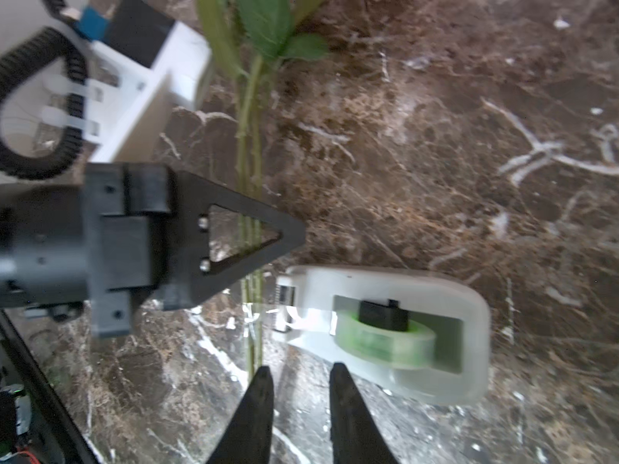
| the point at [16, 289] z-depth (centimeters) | 10.6 |
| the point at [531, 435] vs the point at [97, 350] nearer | point at [531, 435] |
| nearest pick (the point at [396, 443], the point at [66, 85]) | point at [66, 85] |
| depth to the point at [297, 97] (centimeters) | 22.5 |
